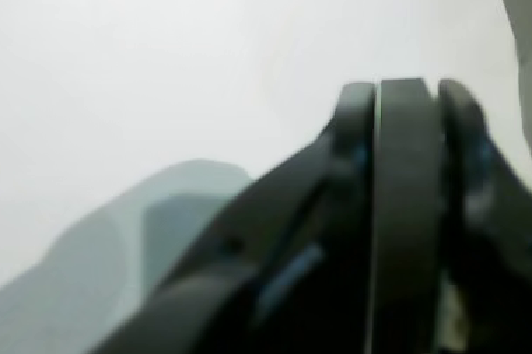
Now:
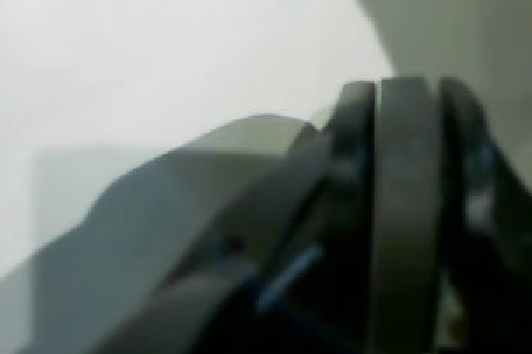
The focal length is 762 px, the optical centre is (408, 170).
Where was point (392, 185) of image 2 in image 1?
on the gripper
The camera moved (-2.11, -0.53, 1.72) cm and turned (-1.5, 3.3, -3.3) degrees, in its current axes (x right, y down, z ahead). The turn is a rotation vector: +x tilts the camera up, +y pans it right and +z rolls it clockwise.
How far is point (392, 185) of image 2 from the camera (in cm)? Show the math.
Match in image 1: it moves with the camera, so can't triangulate
Depth by eye ≈ 9.8 cm
